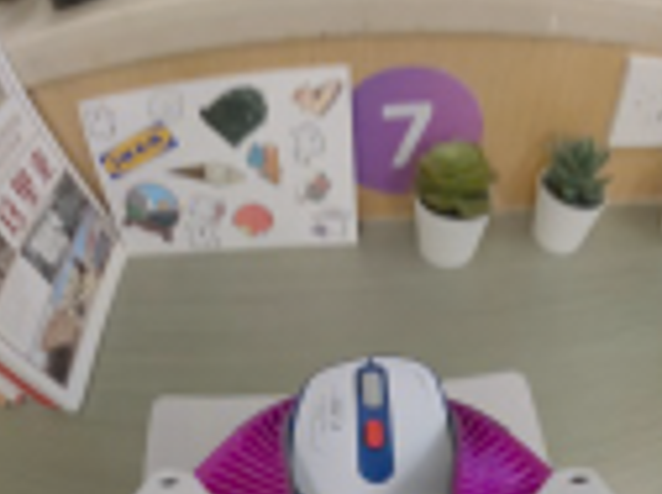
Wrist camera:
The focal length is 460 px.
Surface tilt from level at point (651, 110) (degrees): 89 deg
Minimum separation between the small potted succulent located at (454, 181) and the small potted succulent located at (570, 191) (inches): 1.8 inches
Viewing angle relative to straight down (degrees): 42 deg
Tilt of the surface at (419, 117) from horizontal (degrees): 88 deg
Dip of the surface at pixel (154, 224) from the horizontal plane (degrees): 80 deg
